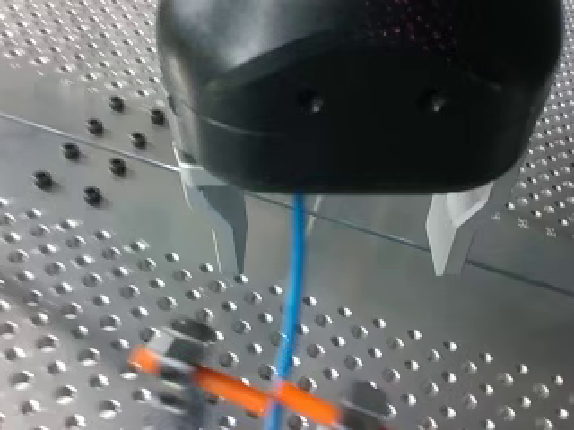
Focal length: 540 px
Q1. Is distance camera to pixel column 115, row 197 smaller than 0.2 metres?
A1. nope

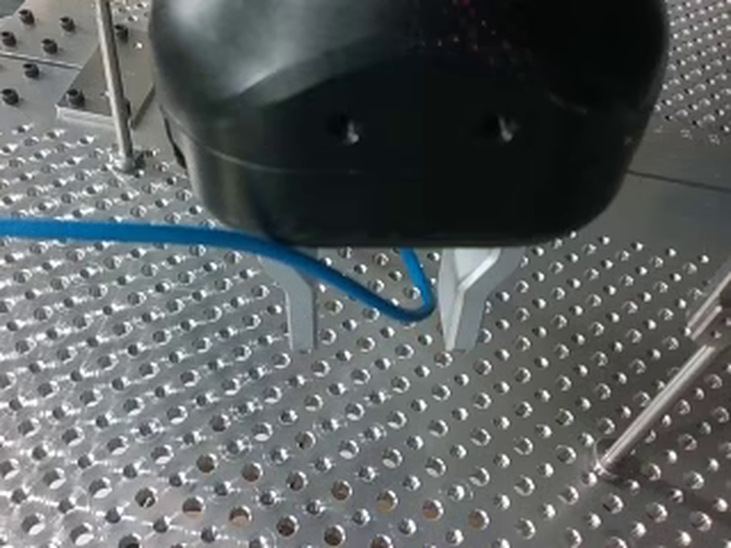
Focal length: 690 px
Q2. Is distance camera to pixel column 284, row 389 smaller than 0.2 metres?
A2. nope

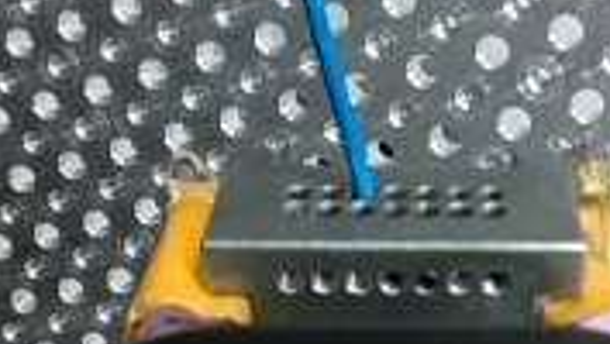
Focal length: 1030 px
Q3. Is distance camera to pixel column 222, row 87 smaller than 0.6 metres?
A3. yep

